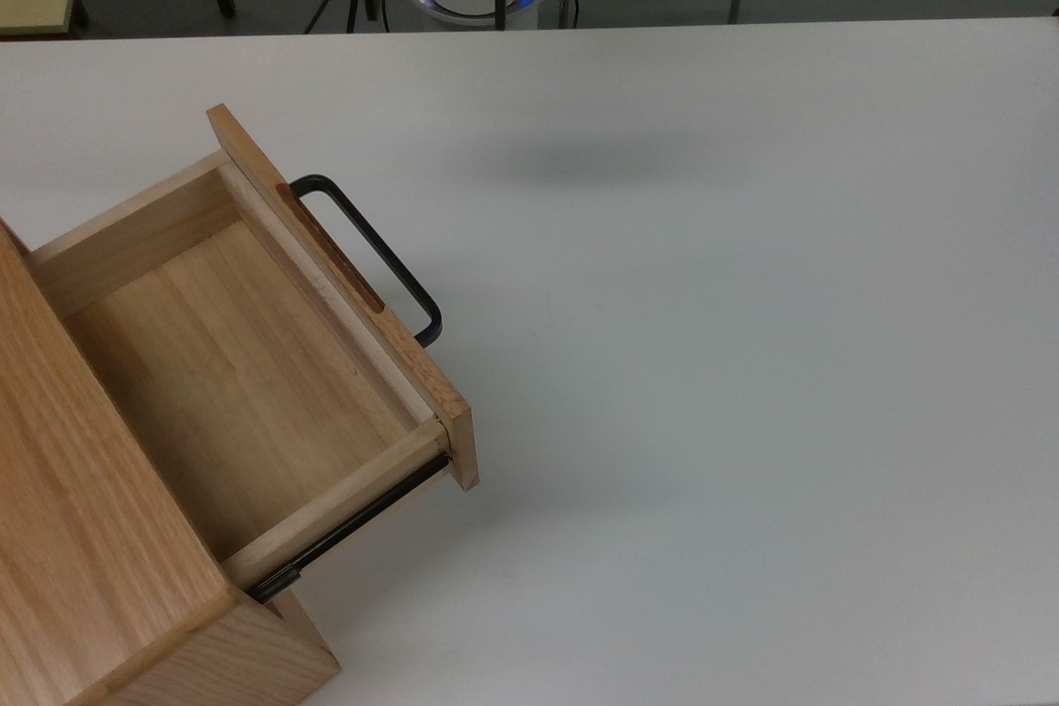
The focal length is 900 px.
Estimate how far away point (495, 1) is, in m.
0.63
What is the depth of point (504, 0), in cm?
63.6
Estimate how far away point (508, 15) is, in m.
0.65
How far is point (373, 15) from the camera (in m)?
0.65
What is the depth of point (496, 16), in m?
0.65
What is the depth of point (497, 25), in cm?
65.2
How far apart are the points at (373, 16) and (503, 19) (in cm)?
9.4
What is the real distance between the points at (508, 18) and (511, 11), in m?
0.007
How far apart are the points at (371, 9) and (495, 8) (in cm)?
9.0
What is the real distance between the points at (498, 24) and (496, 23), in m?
0.002
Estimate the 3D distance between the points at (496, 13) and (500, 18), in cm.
0.5
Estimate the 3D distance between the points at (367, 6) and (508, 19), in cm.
10.1
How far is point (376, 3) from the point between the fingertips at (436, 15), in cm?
4.3
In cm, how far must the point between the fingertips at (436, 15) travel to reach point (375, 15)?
4.4
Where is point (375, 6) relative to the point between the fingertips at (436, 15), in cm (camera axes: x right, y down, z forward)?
-4.2, -0.2, -1.1
